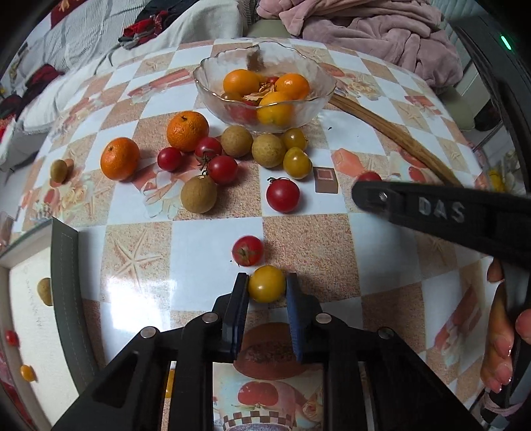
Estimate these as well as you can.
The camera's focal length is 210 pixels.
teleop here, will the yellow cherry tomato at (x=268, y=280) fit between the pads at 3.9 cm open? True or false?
true

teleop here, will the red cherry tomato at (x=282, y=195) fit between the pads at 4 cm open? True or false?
true

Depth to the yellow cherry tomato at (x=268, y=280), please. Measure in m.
~0.110 m

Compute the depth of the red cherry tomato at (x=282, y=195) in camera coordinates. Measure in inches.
~5.2 in

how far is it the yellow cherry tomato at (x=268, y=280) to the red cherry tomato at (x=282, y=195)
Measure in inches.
~2.2 in

